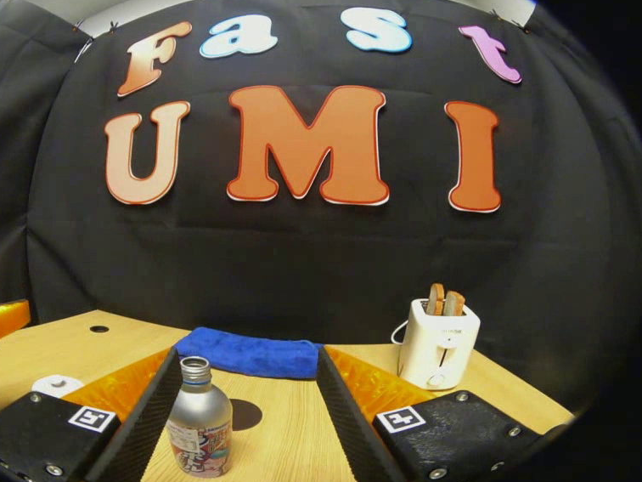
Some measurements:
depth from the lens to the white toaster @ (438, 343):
15 inches
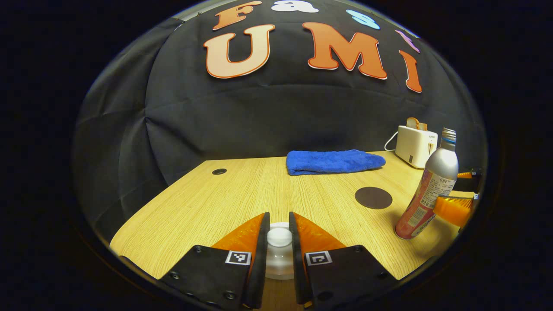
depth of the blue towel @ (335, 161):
17 inches
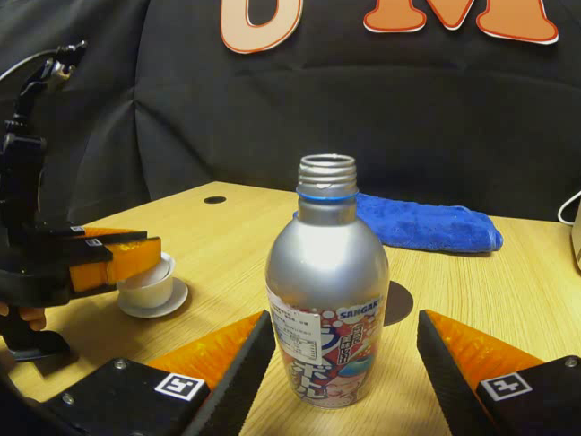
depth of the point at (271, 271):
5 inches
